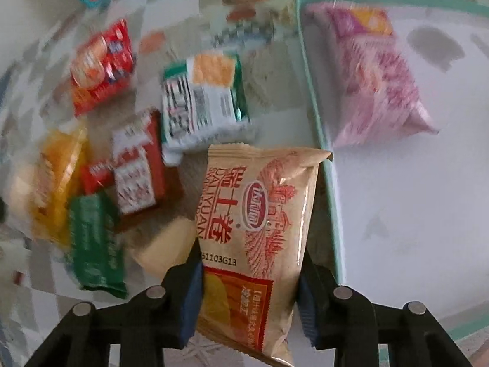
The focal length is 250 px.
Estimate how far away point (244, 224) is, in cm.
9.6
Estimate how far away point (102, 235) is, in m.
0.155
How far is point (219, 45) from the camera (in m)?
0.186
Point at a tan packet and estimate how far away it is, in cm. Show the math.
Pixel: (262, 238)
Endpoints: (197, 240), (303, 259)
Span in pixels = √((303 - 197)² + (259 - 240)²) = 108 px
Actual span ≈ 4.3 cm
Depth = focal length · actual span / span in pixels = 250 · 4.3 / 108 = 10.0 cm
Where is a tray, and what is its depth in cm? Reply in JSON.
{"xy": [406, 203], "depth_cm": 12.9}
